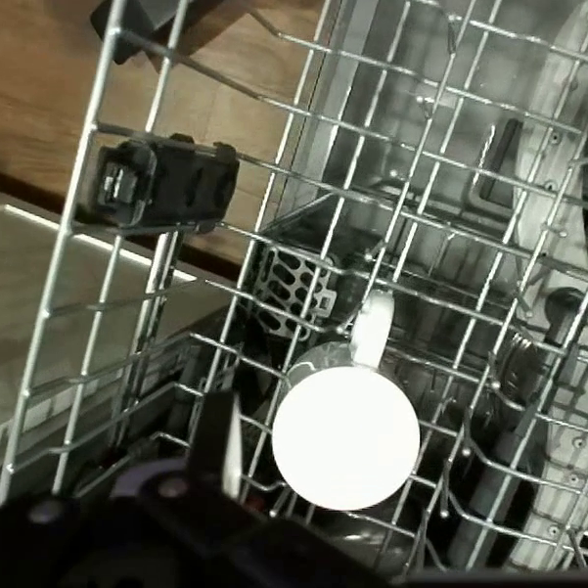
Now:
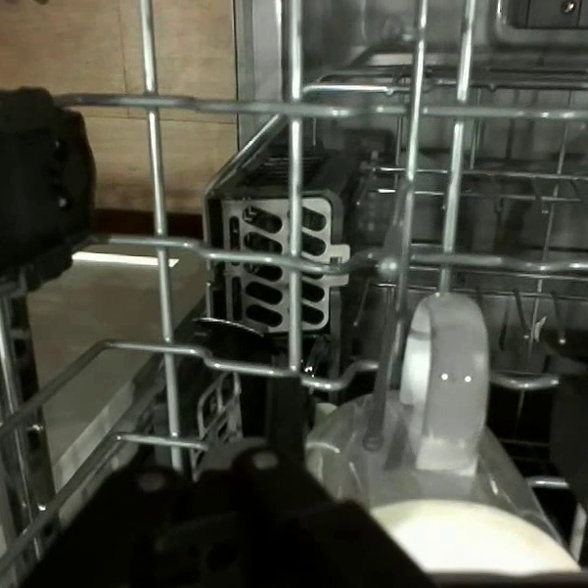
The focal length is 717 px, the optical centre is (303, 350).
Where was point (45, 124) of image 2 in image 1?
[228, 162]
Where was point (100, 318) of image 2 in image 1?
hidden
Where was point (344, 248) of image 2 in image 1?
[333, 294]
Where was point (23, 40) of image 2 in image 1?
[136, 93]
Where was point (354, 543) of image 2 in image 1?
on the gripper
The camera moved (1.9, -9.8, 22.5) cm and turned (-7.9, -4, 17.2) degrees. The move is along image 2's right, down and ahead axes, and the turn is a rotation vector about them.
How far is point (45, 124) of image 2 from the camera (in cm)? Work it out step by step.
Same point in image 1: (228, 162)
Lens distortion: small
Without the rotation = (228, 162) rotated by (7.9, 4, -17.2) degrees = (206, 80)
Parallax in x = 206 − 45 = 161 px
Pixels from centre = 206 − 303 = -97 px
Depth = (focal length × move right − pixels from centre × move ahead) ÷ parallax = (717 × 1.9 − (-97) × 22.5) ÷ 161 = (1362.3 − (-2182.5)) ÷ 161 = 3544.8 ÷ 161 = 22.0 cm
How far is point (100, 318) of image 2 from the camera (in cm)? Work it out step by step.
Same point in image 1: hidden, so can't triangulate
Depth by eye ≈ 60.3 cm
